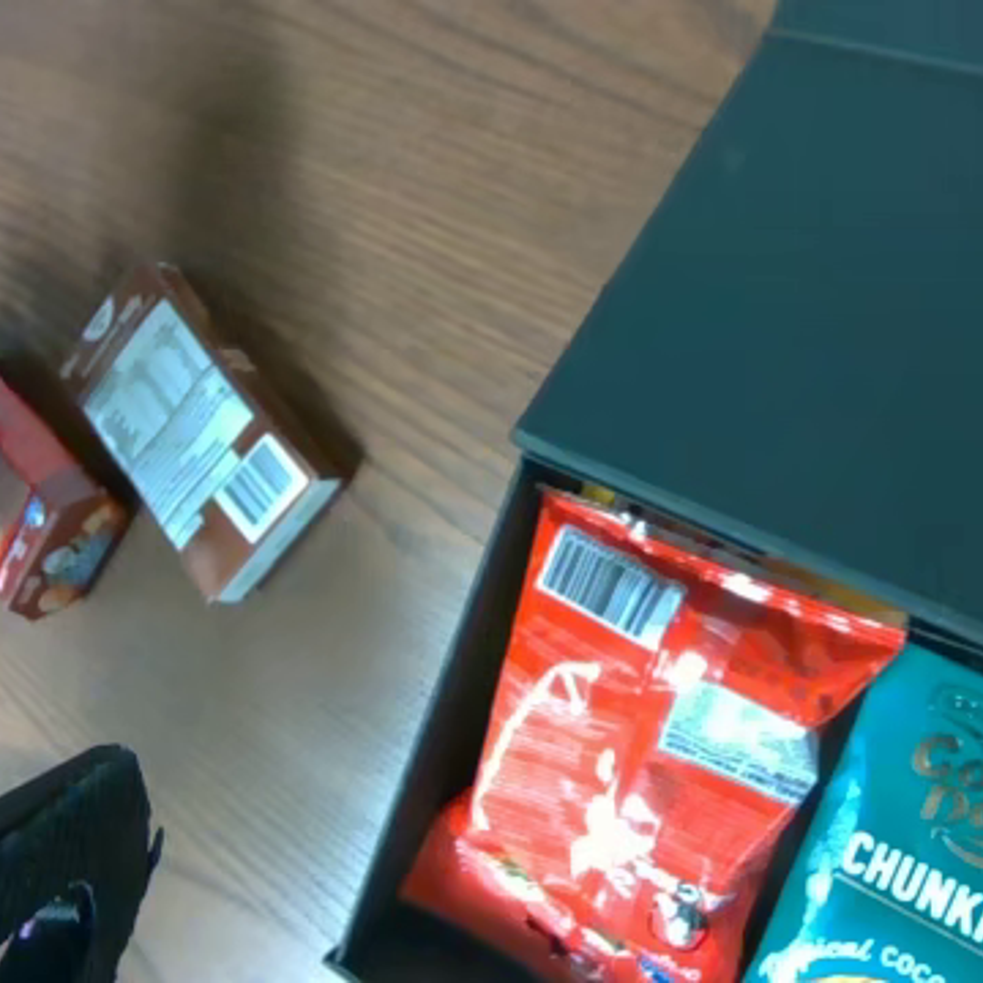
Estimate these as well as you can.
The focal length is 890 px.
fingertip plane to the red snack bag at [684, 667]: 136 mm
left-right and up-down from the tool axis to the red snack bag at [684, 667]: right by 34 mm; down by 79 mm
